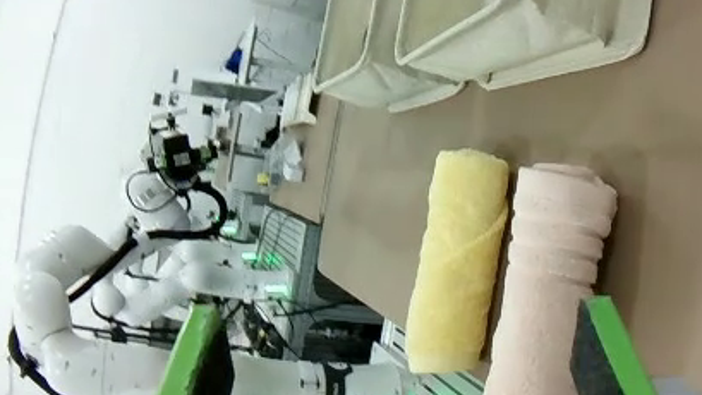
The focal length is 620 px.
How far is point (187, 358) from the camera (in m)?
0.112
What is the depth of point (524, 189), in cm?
47.0
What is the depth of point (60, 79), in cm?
433.2
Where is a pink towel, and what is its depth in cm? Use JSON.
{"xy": [562, 205], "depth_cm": 44.5}
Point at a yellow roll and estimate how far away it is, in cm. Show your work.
Position in the image: (467, 200)
Opposite edges: (439, 372), (477, 152)
Span in pixels = sqrt((477 - 439)^2 + (372 - 152)^2) = 223 px
Physical span: about 21.8 cm
Depth = focal length * physical span / span in pixels = 620 * 21.8 / 223 = 60.6 cm
